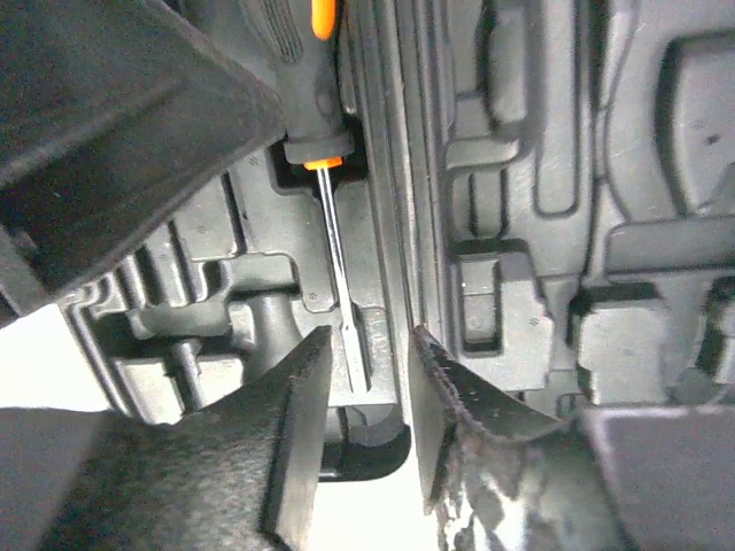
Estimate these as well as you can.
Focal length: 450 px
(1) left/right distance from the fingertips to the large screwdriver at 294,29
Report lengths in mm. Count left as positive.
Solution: 26
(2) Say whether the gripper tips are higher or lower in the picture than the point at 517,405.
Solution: Higher
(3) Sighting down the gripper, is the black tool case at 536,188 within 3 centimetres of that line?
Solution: No
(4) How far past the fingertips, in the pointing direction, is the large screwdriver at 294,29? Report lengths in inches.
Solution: 3
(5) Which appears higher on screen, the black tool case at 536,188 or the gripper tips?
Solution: The black tool case at 536,188
